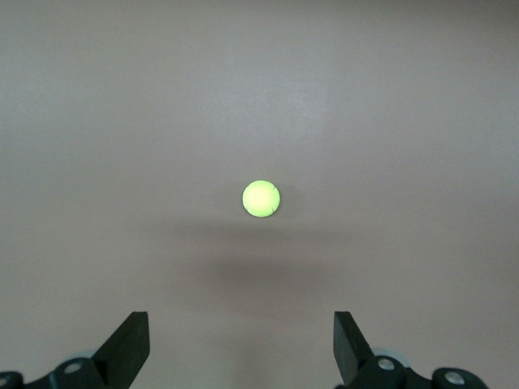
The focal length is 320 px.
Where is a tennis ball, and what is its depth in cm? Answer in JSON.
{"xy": [260, 194], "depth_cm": 54.3}
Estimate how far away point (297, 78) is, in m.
0.563
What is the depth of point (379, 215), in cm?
59.2
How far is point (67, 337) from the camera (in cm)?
64.7
